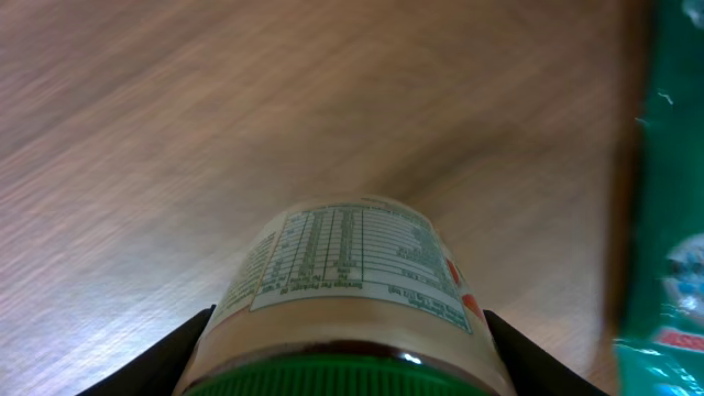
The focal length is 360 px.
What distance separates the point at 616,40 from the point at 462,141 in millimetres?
82

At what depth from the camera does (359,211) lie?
0.299ft

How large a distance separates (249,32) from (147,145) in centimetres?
7.5

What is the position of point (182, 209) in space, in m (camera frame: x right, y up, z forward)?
(-0.081, -0.006, 0.173)

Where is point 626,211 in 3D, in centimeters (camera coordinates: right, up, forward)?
(12.2, -0.7, 15.5)

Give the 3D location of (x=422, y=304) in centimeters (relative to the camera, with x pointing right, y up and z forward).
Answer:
(1.4, -2.0, 6.6)

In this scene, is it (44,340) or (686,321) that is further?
(44,340)

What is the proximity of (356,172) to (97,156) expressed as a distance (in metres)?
0.131

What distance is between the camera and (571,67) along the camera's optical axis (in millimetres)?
161

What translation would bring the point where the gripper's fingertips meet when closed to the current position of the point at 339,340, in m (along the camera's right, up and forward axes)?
(-0.001, 0.012, -0.039)

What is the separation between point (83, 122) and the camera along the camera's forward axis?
0.589 ft

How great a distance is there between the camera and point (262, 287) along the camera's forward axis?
70 mm

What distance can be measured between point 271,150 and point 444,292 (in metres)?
0.121

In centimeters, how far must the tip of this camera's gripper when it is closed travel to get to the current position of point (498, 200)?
10.0

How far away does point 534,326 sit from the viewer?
15.7cm

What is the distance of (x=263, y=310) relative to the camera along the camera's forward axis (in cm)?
6.4

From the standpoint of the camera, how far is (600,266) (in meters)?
0.155

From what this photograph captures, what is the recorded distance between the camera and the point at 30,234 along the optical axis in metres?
0.179

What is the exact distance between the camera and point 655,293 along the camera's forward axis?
0.146m

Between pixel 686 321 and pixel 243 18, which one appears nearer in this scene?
pixel 686 321

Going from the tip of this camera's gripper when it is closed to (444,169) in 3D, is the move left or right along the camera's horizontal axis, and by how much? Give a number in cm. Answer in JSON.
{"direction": "right", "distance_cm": 4.4}

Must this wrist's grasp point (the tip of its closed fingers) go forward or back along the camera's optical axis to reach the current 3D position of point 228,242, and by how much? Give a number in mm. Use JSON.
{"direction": "forward", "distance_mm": 76}

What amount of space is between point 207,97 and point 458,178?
0.127 m

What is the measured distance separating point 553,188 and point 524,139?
2.6cm
